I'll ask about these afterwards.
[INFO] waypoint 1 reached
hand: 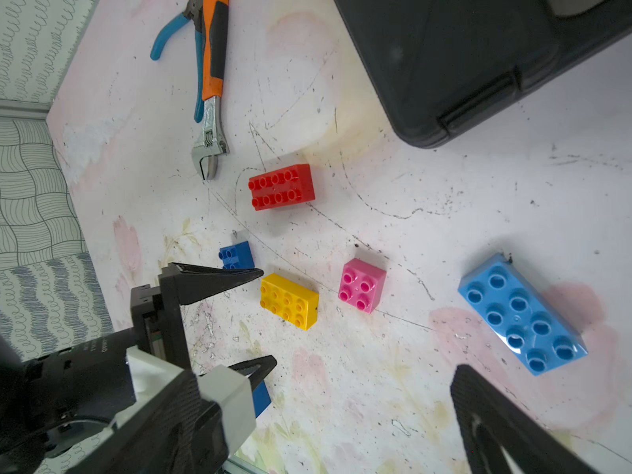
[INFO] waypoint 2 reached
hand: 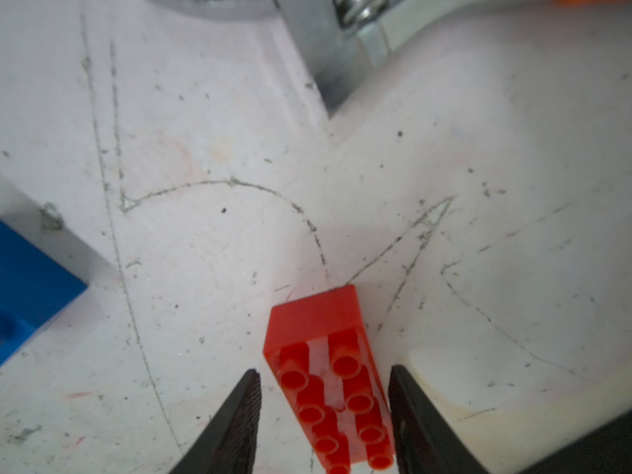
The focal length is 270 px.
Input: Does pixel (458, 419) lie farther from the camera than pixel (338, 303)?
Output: Yep.
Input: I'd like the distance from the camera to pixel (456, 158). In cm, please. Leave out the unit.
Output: 7.7
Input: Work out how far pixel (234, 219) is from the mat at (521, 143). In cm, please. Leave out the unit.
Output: 8.8
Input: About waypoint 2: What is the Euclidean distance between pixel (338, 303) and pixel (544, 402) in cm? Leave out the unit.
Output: 11.6
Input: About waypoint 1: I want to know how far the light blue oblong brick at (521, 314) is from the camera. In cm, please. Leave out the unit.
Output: 15.8
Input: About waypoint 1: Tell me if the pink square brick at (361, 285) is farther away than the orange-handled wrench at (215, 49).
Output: Nope.
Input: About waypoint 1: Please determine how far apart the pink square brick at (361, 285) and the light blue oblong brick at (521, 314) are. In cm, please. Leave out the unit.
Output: 10.4
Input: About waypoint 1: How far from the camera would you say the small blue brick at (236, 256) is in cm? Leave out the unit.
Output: 30.8
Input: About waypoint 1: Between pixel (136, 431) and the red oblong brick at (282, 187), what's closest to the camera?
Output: pixel (136, 431)
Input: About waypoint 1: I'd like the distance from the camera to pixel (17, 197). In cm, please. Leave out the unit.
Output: 62.4
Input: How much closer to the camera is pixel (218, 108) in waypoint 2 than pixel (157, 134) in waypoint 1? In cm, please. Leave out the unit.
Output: 31.3
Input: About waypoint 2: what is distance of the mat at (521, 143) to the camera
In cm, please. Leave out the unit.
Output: 7.5
